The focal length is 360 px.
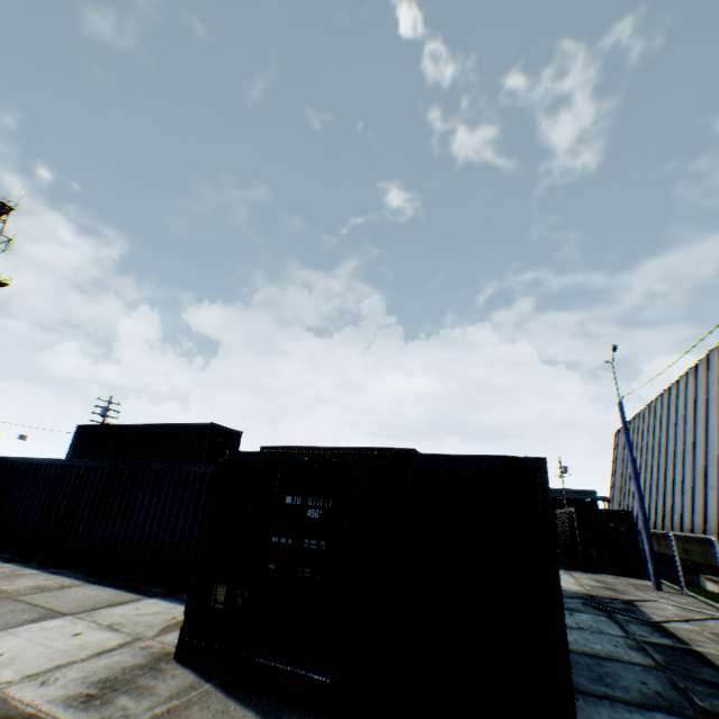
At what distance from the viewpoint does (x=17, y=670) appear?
182 inches

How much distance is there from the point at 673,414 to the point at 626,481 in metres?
11.7

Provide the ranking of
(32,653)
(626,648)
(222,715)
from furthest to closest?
(626,648)
(32,653)
(222,715)

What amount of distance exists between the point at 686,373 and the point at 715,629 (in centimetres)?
1804

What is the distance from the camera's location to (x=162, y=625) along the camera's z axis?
6536mm

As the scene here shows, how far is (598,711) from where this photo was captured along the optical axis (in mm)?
4731

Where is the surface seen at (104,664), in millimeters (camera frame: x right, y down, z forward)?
(-3517, 4203, 4940)

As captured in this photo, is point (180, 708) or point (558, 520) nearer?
point (180, 708)

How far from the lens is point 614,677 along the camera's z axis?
5.82 meters

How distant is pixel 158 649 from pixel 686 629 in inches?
473

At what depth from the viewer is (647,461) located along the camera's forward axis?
87.9 ft

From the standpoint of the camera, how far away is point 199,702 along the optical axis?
166 inches

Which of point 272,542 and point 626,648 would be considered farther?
point 626,648

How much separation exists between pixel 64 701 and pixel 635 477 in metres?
19.6

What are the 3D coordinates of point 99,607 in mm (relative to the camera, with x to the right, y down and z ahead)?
(-5235, 4992, 7228)

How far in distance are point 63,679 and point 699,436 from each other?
1039 inches

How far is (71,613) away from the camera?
6.74 meters

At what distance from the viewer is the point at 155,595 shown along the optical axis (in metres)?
8.28

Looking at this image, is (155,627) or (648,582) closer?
(155,627)

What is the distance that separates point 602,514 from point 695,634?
1140cm

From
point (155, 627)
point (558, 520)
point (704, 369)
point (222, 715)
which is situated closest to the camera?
point (222, 715)

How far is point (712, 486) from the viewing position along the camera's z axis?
17.1 meters

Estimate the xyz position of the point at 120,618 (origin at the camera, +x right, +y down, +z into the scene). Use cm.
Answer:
(-446, 484, 671)
